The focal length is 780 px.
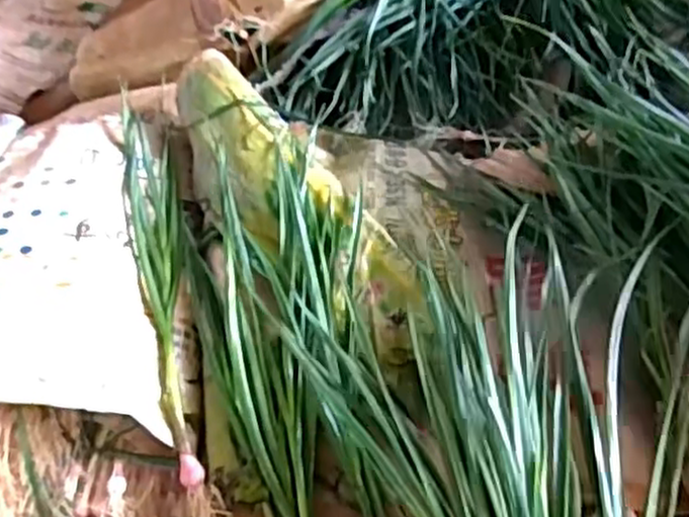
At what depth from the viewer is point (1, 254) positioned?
0.652 meters

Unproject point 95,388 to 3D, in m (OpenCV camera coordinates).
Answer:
(-0.183, 0.095, 0.569)

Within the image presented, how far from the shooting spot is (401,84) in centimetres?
95.4

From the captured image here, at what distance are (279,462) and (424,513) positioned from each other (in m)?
0.152

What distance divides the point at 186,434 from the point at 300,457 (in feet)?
0.299

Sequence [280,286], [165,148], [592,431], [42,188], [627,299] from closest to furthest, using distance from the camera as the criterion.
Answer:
[592,431] < [627,299] < [280,286] < [42,188] < [165,148]

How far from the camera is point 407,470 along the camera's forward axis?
48.8cm

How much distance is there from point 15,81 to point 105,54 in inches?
9.72

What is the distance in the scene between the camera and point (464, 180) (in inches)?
30.08

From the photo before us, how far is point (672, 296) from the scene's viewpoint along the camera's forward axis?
571mm

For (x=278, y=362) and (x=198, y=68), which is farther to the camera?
(x=198, y=68)

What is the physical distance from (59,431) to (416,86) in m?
0.575

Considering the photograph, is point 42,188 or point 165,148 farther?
point 165,148

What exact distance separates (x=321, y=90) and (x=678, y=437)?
63.8 centimetres

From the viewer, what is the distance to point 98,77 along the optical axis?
1.110m

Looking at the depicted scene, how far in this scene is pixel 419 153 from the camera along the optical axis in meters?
0.819

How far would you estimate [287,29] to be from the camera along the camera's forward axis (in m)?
1.041

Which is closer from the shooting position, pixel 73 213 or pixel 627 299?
pixel 627 299

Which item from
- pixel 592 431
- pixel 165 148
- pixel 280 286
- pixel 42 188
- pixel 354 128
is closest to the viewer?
pixel 592 431

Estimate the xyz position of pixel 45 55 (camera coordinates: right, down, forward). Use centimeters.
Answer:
(-53.4, -36.2, 138.1)

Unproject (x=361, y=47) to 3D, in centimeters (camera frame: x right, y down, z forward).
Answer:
(2.1, -26.2, 96.4)

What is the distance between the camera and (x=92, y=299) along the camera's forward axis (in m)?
0.640

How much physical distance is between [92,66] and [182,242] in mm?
527
